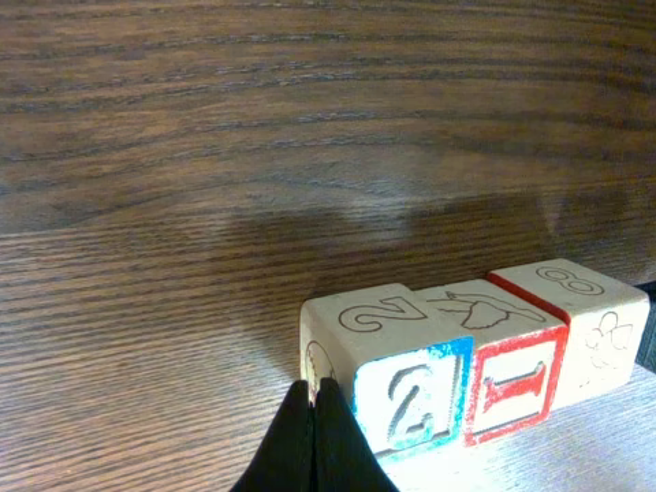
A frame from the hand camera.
What's the camera depth reading for the spot at pixel (465, 104) in cm? Tell me briefly. Around 11.5 cm.
Is the spot at pixel (129, 170) farther from the camera than the spot at pixel (627, 231)? Return a boolean. false
Compare the depth of the spot at pixel (8, 146) and the spot at pixel (571, 60). Which is farther? Tell me briefly. That would be the spot at pixel (571, 60).
Tell me if the spot at pixel (267, 398) is beyond 30 cm from the camera. Return a boolean. false
How far is the spot at pixel (267, 398) away from the spot at pixel (571, 60) in cm? Tell me briefly. Just about 12.6 cm.
distance from the spot at pixel (465, 104) to the spot at pixel (409, 64) in cm? Tell me briefly. Approximately 2.0 cm.
How far is the spot at pixel (409, 64) from me, looking through this camera in cm? Tell me briefly. That's 10.5 cm.
